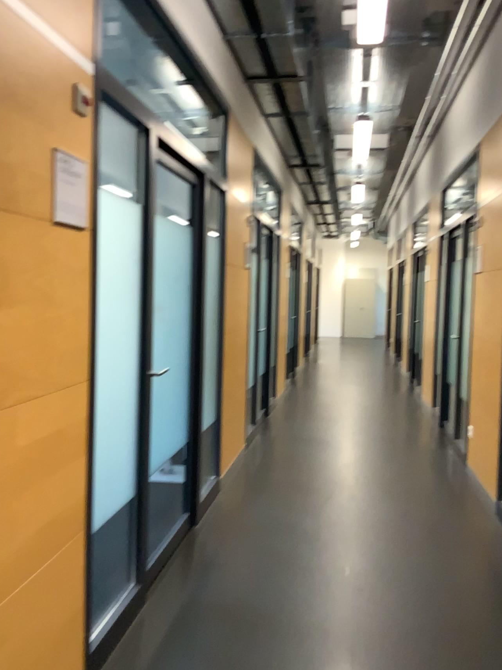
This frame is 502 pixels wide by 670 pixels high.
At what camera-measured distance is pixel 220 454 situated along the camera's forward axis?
450 cm

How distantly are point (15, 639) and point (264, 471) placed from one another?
3.18 metres

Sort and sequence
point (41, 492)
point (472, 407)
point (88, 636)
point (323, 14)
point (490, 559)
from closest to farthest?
point (41, 492), point (88, 636), point (490, 559), point (323, 14), point (472, 407)

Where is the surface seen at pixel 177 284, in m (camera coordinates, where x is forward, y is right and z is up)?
(3.35, -0.40, 0.27)

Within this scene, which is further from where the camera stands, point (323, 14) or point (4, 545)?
point (323, 14)

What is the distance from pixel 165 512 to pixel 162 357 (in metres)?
1.24

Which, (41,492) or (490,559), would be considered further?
(490,559)

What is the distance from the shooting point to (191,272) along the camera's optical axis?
139 inches

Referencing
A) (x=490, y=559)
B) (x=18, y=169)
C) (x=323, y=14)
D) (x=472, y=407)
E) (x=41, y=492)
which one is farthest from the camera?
(x=472, y=407)

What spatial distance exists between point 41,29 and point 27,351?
887 millimetres

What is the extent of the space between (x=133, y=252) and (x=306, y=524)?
2.10 m

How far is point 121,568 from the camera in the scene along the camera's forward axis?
3.11 metres

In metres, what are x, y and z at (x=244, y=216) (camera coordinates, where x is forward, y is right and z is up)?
(4.89, -0.05, 0.94)

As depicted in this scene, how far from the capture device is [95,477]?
2294 mm

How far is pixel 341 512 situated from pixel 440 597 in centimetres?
110

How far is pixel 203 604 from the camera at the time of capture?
279 centimetres

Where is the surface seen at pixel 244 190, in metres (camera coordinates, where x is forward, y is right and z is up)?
(4.90, -0.05, 1.15)

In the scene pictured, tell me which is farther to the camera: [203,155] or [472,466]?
[472,466]

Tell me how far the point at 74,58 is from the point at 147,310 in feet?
3.63

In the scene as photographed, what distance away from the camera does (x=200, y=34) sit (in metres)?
3.49

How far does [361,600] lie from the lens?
2.85m

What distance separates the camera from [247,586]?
297 centimetres

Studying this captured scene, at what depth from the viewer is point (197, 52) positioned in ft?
11.5
